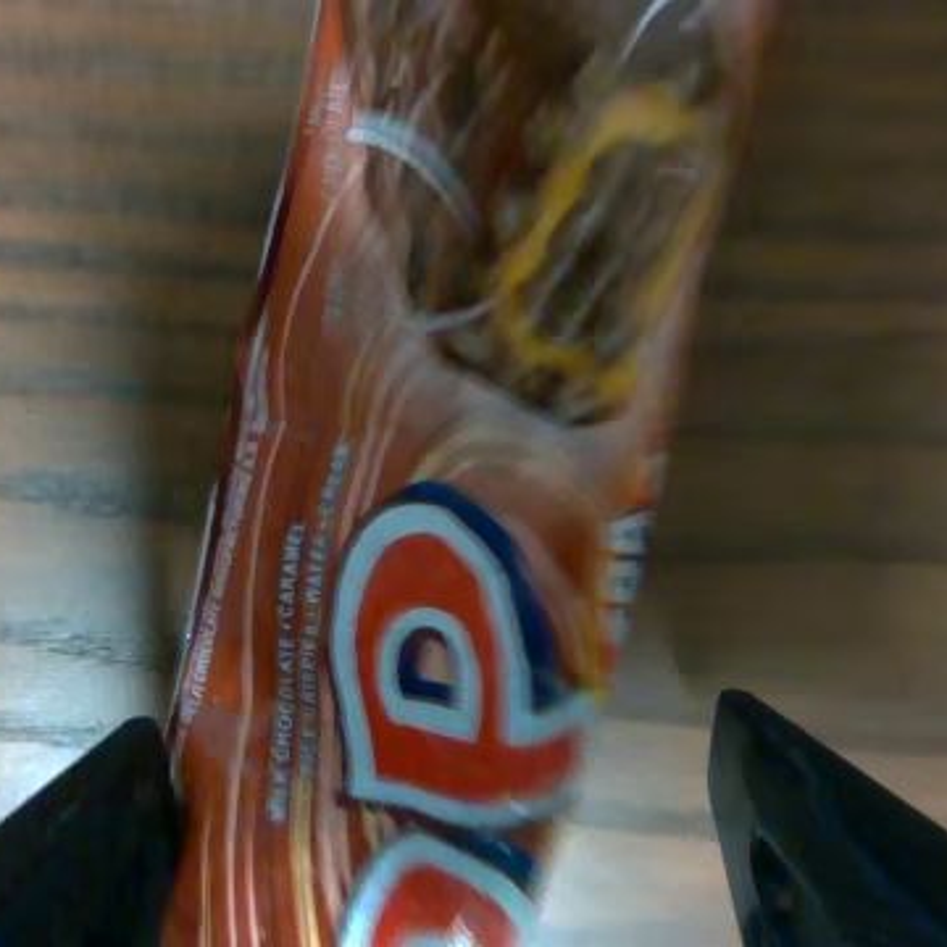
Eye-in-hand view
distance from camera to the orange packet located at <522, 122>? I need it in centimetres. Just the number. 8.2
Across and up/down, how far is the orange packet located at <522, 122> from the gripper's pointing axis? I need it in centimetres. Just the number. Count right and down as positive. (1.0, -6.7)
